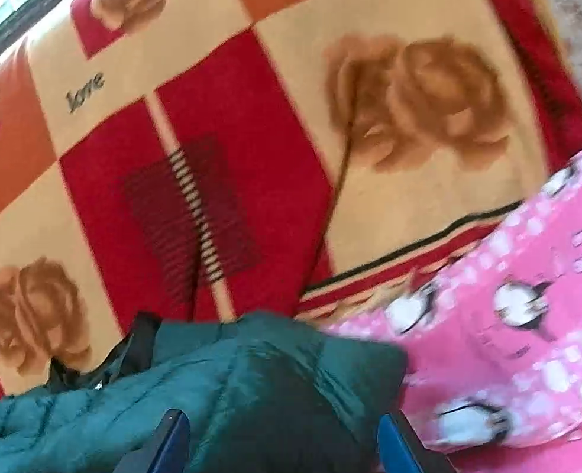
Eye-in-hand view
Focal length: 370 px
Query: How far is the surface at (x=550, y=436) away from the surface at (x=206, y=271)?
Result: 32.0 centimetres
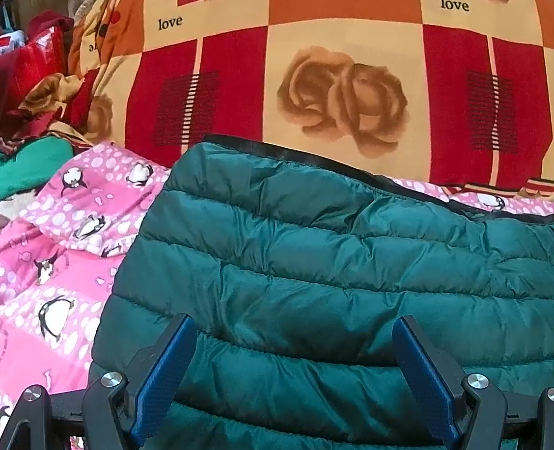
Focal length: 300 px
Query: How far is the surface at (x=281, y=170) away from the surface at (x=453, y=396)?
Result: 16.6 centimetres
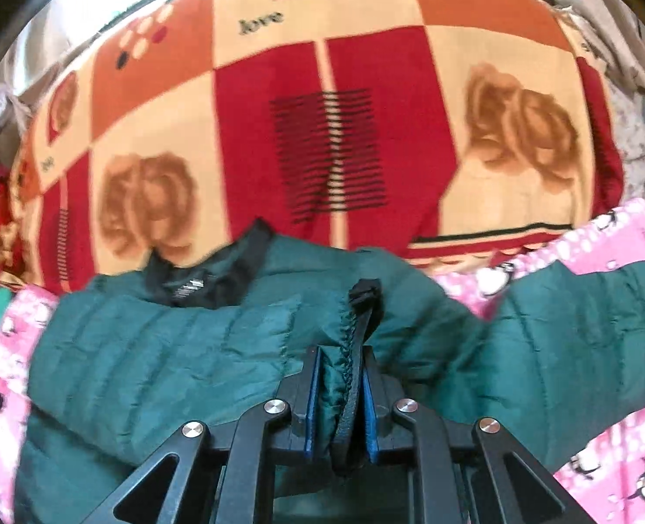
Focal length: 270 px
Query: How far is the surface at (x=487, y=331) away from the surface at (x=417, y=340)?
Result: 5.4 centimetres
